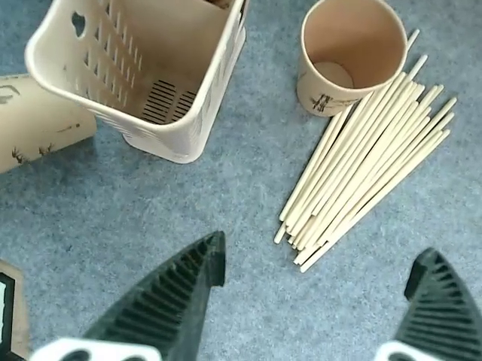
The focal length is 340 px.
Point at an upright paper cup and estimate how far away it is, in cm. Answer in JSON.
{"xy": [354, 38], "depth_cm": 27.7}
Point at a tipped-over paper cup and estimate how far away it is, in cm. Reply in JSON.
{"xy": [38, 128], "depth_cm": 23.6}
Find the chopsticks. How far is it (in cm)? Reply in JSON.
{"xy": [361, 158], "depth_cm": 30.8}
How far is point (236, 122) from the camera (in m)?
0.310
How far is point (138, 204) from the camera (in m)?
0.294
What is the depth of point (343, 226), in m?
0.304
